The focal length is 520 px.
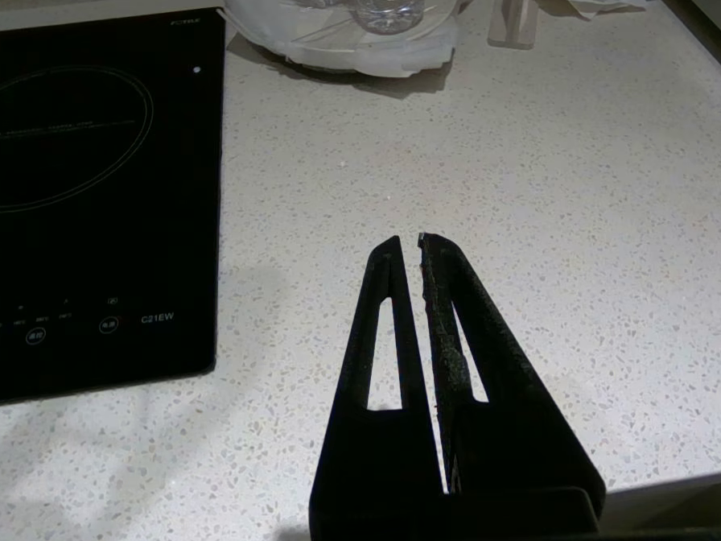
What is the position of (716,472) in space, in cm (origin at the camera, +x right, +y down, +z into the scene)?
(19.6, 11.1, 27.8)

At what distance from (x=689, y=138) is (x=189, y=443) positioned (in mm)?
448

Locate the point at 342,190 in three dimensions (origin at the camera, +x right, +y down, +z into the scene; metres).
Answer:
(-0.015, -0.063, 0.408)

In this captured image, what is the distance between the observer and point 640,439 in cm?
29.0

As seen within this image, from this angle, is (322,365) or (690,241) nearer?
(322,365)

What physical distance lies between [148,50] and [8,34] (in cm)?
16.5

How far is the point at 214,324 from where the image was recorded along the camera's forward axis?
1.116ft

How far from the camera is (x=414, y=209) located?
39.4cm

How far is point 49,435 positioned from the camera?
1.016 feet

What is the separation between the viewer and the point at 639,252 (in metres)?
0.362

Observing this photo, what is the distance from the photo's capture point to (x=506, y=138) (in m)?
0.433

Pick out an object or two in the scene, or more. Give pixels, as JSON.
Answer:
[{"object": "glossy black glass cooktop panel", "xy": [35, 192]}]

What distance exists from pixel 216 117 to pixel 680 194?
387 mm

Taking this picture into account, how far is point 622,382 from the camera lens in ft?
1.014

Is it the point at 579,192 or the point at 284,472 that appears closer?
the point at 284,472

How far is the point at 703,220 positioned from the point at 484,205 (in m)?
0.162

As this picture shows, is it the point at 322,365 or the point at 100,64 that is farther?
the point at 100,64

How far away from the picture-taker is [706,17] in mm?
524
